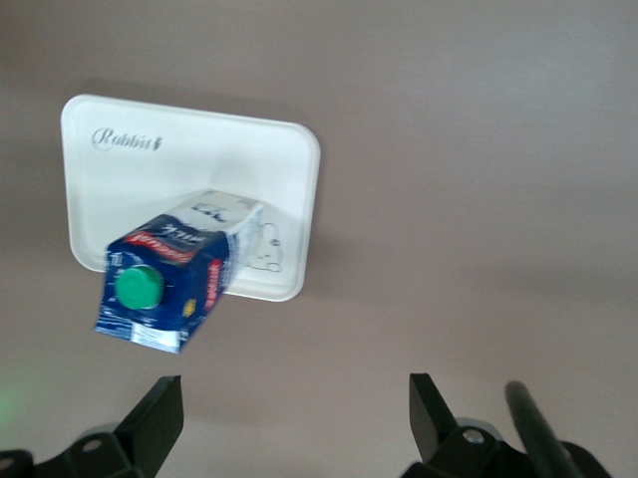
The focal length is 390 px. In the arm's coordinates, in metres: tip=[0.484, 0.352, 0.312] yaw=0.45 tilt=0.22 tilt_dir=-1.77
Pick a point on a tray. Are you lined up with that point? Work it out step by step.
Tray: at (199, 160)
Spot straight below the gripper: (344, 215)
Error right in the picture ≈ -0.170 m
Error up in the picture ≈ 0.067 m
Picture right, in the arm's axes = (cos(yaw), sin(yaw)) = (cos(0.45), sin(0.45)) = (0.900, 0.435)
Picture up, in the arm's axes = (-sin(yaw), cos(yaw)) = (-0.435, 0.900)
Move = error right × picture right + error up × picture up = -0.170 × (0.900, 0.435) + 0.067 × (-0.435, 0.900) = (-0.182, -0.014) m
New position = tip + move = (0.484, 0.352) + (-0.182, -0.014) = (0.302, 0.338) m
Length of the move = √((-0.182)² + (-0.014)²) = 0.183 m
Lined up (within 0.02 m)? 0.183 ≥ 0.02, so no
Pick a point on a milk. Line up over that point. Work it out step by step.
Milk: at (178, 281)
Spot straight below the gripper: (344, 215)
Error right in the picture ≈ -0.112 m
Error up in the picture ≈ -0.006 m
Picture right, in the arm's axes = (cos(yaw), sin(yaw)) = (cos(0.45), sin(0.45)) = (0.900, 0.435)
Picture up, in the arm's axes = (-sin(yaw), cos(yaw)) = (-0.435, 0.900)
Move = error right × picture right + error up × picture up = -0.112 × (0.900, 0.435) + (-0.006) × (-0.435, 0.900) = (-0.098, -0.054) m
New position = tip + move = (0.484, 0.352) + (-0.098, -0.054) = (0.386, 0.298) m
Length of the move = √((-0.098)² + (-0.054)²) = 0.112 m
Lined up before the move (within 0.02 m)? 0.112 ≥ 0.02, so no
